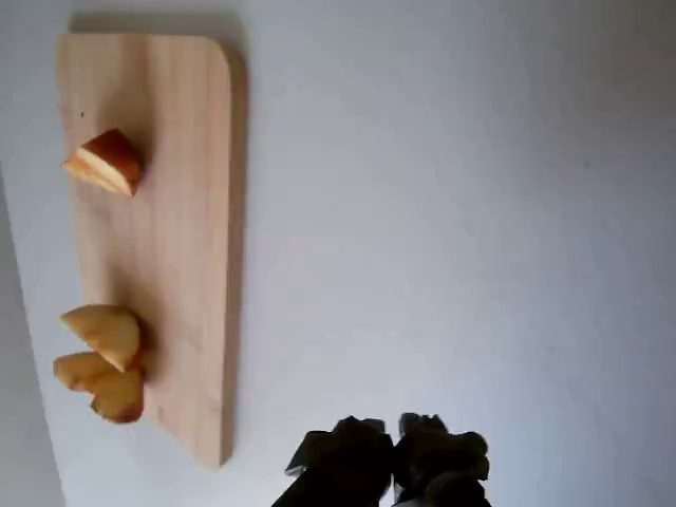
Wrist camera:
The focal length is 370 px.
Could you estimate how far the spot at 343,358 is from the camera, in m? 0.160
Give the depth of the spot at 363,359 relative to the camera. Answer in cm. 15.4
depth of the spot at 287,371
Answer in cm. 18.1
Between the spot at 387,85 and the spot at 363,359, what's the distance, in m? 0.103
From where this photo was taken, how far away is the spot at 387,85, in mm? 118
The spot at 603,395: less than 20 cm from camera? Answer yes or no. yes
